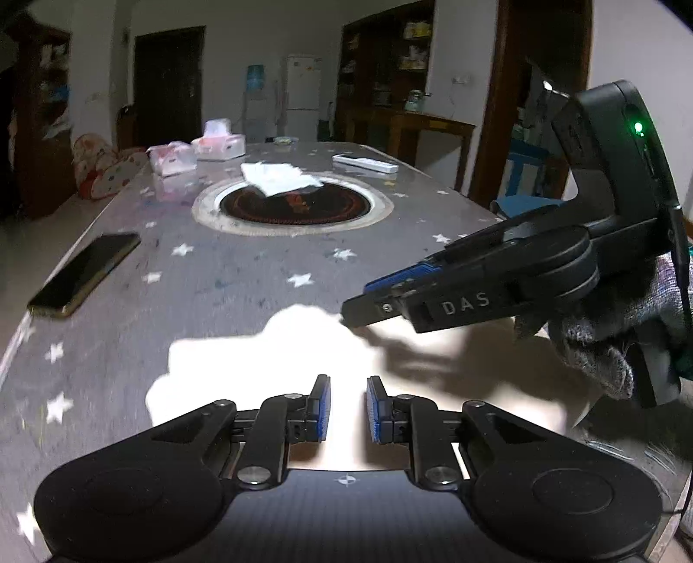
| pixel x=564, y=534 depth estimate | 3 centimeters |
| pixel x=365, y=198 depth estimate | 51 centimeters |
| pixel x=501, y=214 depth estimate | 118 centimeters |
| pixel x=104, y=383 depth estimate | 17 centimeters |
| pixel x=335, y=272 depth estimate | 31 centimeters |
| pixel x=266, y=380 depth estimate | 18 centimeters |
